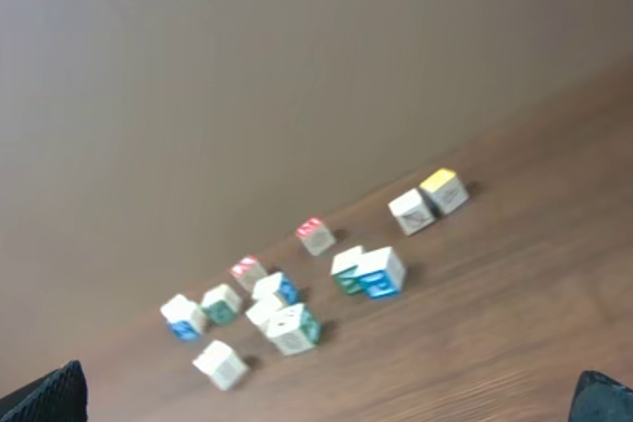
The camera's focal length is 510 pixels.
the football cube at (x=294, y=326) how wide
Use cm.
4.2
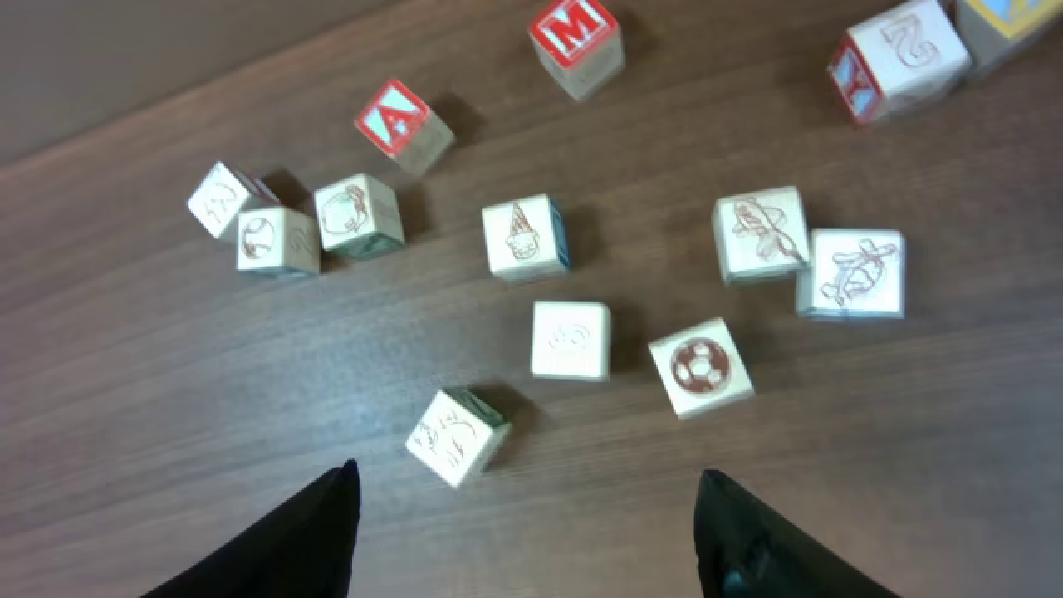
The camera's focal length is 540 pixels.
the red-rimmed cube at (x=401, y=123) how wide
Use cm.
2.9
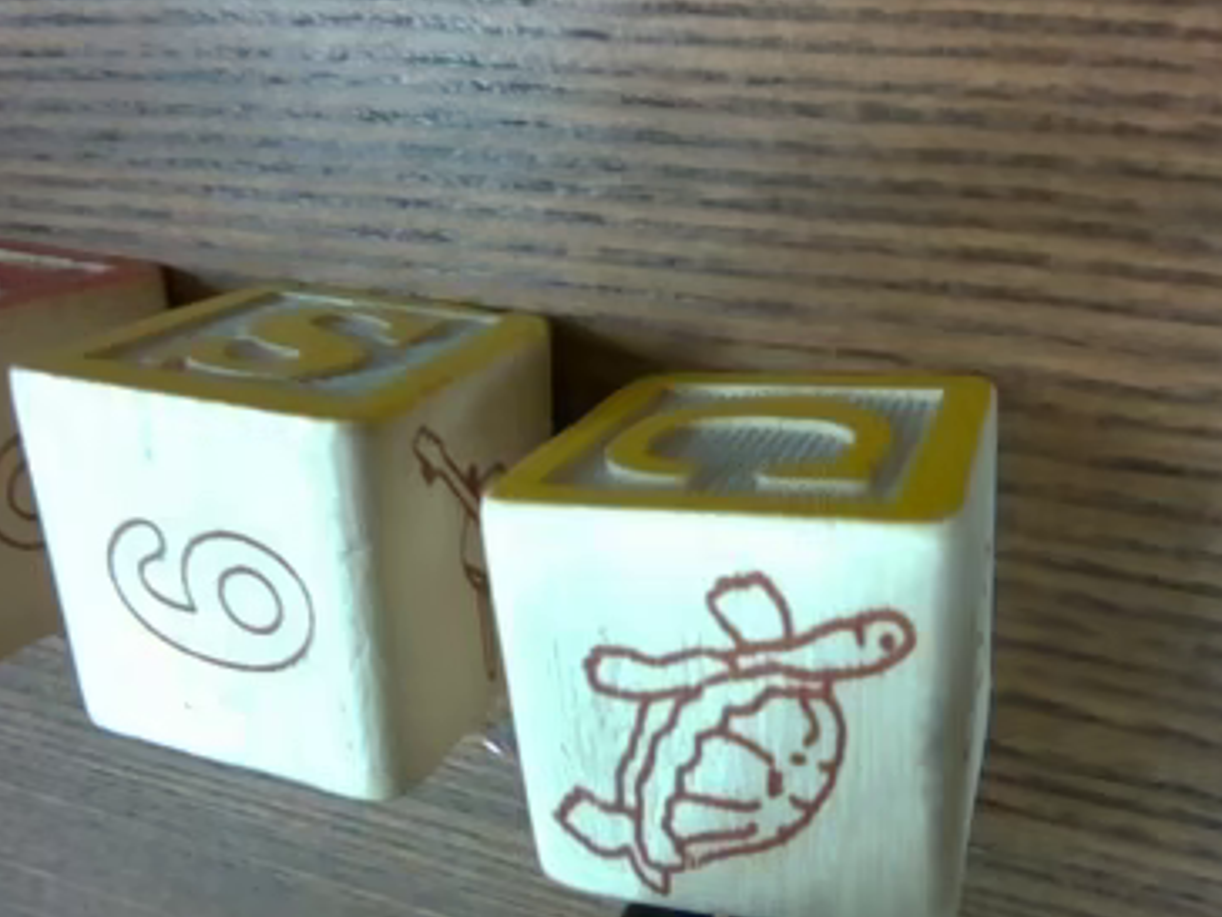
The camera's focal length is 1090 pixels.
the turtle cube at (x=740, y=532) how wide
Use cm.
3.0
